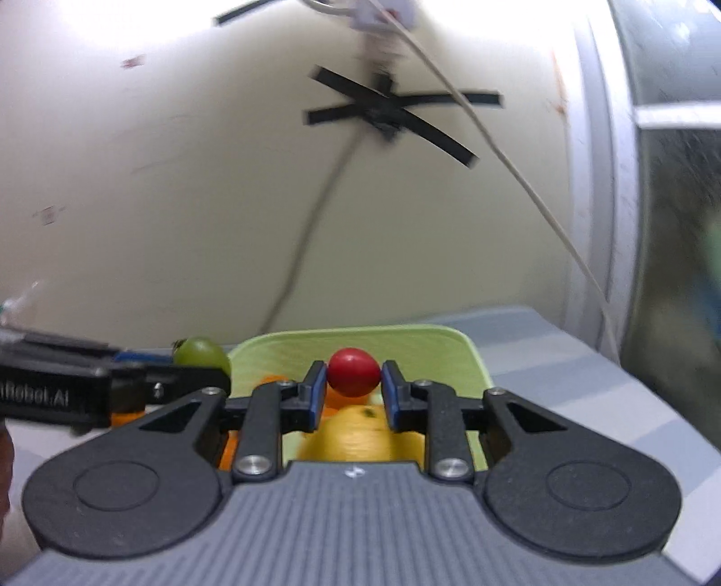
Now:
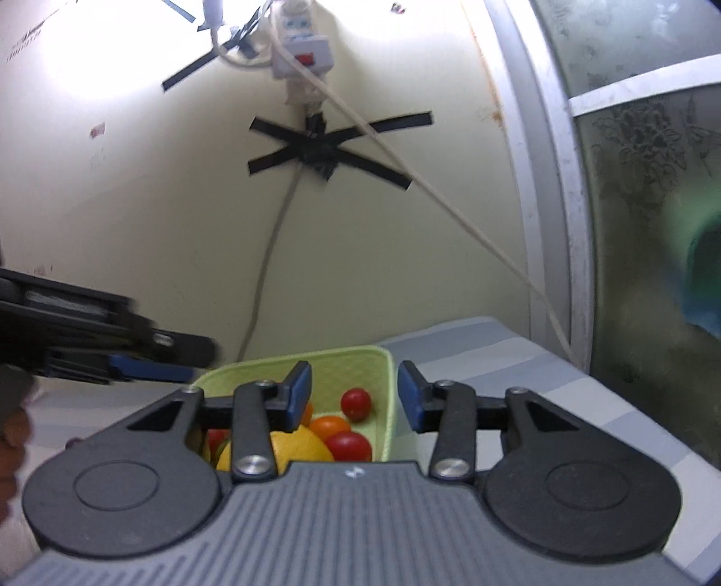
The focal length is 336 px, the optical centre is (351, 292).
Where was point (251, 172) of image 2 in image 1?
[311, 123]
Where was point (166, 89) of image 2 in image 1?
[219, 24]
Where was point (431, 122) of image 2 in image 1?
[498, 104]
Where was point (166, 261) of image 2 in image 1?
[198, 209]
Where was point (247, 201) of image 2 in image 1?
[300, 153]
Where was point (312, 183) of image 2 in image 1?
[373, 144]
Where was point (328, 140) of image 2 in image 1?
[395, 103]
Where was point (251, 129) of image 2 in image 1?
[314, 78]
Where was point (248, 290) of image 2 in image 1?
[289, 249]
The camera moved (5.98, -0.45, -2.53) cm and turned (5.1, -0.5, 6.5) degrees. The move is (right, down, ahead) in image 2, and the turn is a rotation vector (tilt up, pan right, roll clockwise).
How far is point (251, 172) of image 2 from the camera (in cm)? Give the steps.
In image 1: (311, 123)
Lens distortion: too large to triangulate
Depth ≈ 38.9 cm
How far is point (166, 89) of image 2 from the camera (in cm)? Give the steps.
In image 1: (219, 24)
Lens distortion: too large to triangulate
Depth ≈ 35.2 cm
